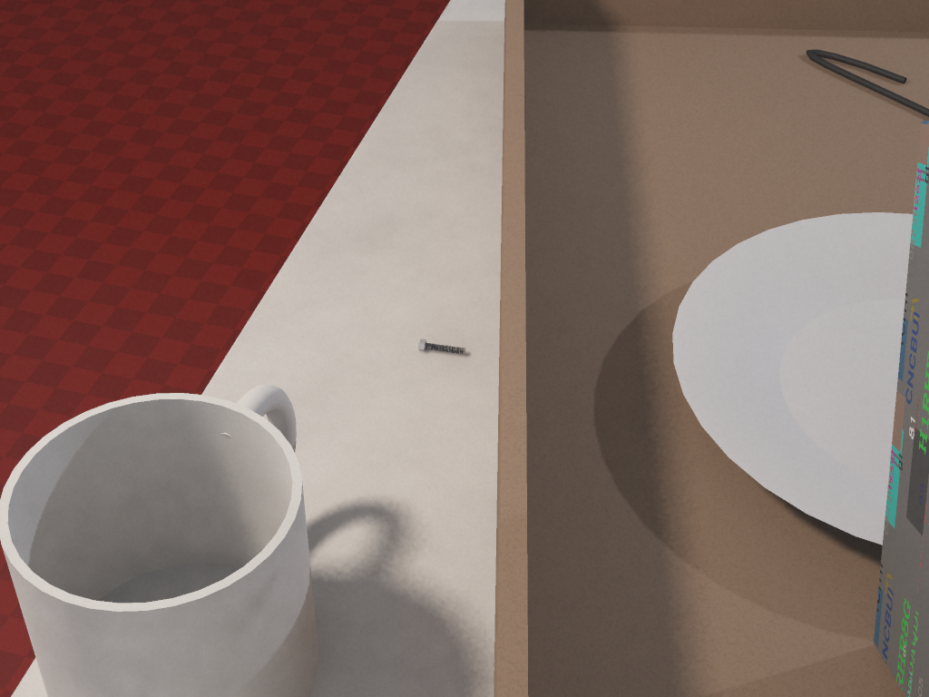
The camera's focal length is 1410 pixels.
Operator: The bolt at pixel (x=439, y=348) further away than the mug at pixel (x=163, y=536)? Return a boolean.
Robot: true
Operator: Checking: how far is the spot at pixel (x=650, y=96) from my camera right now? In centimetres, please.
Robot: 77.2 cm
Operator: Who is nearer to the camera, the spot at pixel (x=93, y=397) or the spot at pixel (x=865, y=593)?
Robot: the spot at pixel (x=865, y=593)
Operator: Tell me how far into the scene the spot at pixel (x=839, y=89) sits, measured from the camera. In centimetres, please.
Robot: 78.0 cm
